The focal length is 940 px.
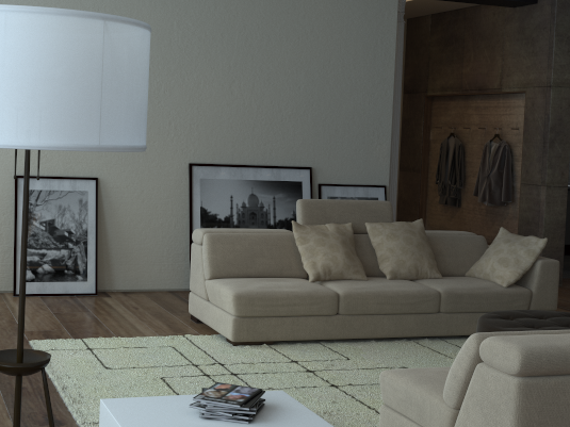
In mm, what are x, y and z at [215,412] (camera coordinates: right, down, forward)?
(-301, 857, 4108)

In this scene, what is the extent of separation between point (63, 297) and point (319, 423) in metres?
4.08

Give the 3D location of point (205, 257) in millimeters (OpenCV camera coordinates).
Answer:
(-573, 312, 6758)

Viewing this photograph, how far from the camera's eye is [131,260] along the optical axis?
819cm

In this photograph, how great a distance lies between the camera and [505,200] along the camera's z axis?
34.0 feet

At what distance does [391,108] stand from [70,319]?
3.81 m

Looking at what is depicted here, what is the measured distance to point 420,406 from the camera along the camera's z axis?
409 centimetres

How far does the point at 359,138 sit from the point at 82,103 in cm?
662

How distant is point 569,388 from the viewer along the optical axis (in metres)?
3.58

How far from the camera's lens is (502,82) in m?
10.5

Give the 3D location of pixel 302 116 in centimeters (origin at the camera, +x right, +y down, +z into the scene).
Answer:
(15, -89, 869)

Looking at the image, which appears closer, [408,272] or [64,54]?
[64,54]

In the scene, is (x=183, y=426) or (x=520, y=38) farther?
(x=520, y=38)

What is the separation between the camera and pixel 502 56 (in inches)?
412

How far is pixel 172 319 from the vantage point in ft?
23.3

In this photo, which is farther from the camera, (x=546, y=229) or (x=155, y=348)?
(x=546, y=229)

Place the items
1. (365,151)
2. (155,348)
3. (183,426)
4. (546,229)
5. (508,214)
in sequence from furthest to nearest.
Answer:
(508,214) → (546,229) → (365,151) → (155,348) → (183,426)

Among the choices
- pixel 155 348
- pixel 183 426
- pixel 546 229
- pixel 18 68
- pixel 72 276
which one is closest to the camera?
pixel 18 68

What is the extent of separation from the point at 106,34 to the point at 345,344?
172 inches

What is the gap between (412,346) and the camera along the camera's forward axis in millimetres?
6582

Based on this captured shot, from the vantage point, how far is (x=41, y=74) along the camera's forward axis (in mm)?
2384

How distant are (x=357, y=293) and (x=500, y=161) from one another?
4.46 m

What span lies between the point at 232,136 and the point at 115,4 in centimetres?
156
